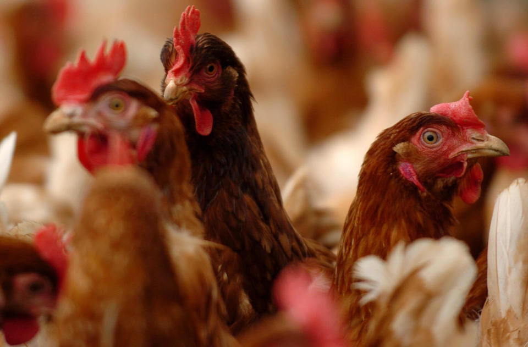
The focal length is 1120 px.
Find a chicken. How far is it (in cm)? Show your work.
Position in the image: (231, 165)
Edge pixels: (182, 15), (273, 310)
Apparent size = √((273 − 182)² + (310 − 15)²) = 309 px
True size ≈ 20.0 cm
Depth = focal length × true size ÷ apparent size = 1120 × 20.0 ÷ 309 = 72.5 cm
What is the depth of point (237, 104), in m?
0.73
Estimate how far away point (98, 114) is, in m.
0.61
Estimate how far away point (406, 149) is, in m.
0.71
